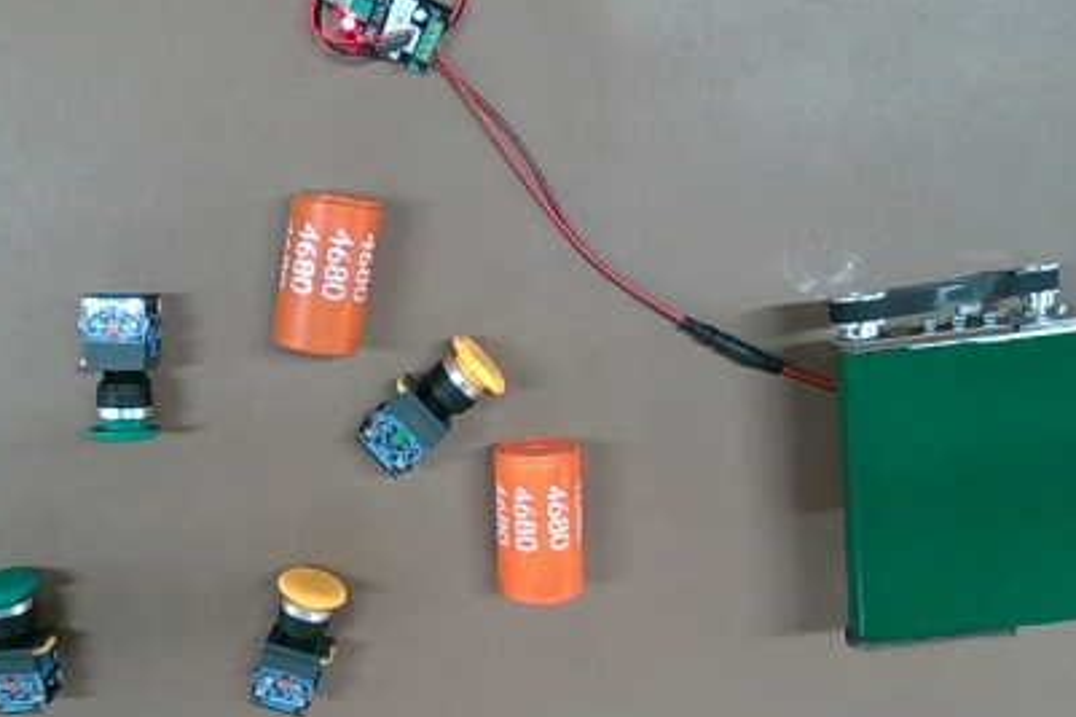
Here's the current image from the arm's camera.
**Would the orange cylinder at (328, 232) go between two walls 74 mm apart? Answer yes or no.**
Yes.

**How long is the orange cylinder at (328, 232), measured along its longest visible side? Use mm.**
82 mm.

